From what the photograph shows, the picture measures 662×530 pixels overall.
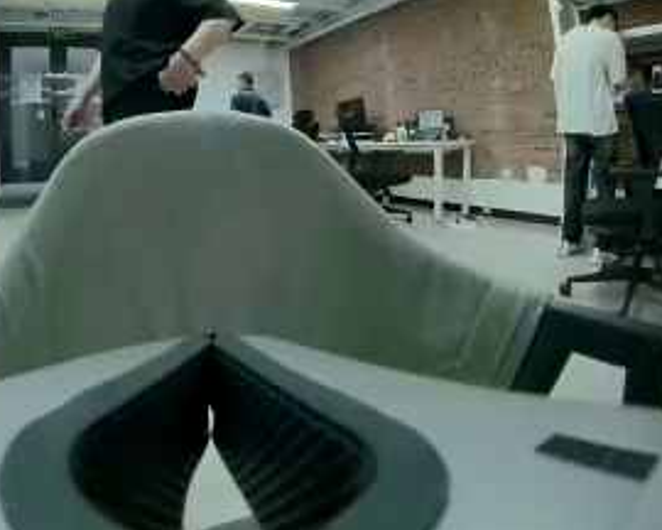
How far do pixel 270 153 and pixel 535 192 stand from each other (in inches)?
152.07

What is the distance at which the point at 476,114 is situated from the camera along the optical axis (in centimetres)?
373.5

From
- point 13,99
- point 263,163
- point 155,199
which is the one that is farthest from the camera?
point 13,99

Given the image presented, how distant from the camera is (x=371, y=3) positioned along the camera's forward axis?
4.021 metres

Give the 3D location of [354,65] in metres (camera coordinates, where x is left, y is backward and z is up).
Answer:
(-0.451, -4.666, 2.654)

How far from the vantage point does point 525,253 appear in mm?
2790

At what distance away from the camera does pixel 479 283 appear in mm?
353

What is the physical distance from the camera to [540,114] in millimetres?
3300

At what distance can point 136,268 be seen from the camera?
290 mm

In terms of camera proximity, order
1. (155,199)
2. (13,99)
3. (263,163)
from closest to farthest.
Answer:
1. (155,199)
2. (263,163)
3. (13,99)

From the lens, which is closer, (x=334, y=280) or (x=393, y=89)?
(x=334, y=280)

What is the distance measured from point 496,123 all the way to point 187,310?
4026mm

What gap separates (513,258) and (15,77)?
5367 millimetres

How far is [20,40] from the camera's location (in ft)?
9.085

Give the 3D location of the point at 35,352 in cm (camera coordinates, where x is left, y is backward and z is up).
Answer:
(20.5, -22.1, -7.9)

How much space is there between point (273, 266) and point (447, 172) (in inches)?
163.65

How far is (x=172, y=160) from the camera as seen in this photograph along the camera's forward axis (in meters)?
0.304

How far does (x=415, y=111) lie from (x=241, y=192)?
14.499ft

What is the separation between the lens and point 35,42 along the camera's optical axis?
2892 millimetres

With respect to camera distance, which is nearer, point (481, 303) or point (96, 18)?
point (481, 303)

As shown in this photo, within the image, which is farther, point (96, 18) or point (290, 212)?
point (96, 18)

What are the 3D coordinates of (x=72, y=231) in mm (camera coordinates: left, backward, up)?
(201, -246, 16)

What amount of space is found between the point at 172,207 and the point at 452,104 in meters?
4.222
